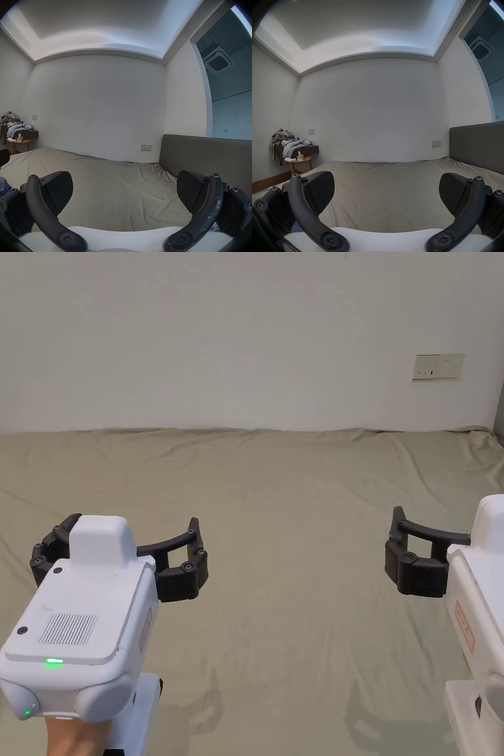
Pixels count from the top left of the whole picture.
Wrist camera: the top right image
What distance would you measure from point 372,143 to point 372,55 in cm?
157.4

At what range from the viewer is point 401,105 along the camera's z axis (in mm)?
1386

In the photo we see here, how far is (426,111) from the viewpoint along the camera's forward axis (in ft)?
4.389

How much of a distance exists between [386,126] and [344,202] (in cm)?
110.5

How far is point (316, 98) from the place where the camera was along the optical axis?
1552 millimetres

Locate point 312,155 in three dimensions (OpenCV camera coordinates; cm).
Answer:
(-127.7, 55.7, 147.1)

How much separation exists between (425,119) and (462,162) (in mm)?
871

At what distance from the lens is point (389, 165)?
3.946ft

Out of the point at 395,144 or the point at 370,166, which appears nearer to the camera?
the point at 370,166

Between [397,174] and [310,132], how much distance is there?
1654 millimetres

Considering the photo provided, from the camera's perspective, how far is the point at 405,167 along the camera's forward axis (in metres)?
1.095

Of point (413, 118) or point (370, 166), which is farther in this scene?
point (413, 118)

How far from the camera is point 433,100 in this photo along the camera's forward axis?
4.395 feet

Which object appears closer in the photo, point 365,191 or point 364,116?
point 365,191

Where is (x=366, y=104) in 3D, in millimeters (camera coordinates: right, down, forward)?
(-179, -332, 1439)

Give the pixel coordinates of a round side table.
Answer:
[298,162]

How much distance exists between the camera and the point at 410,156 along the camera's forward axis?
1.307 meters

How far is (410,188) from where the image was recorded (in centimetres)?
61.6
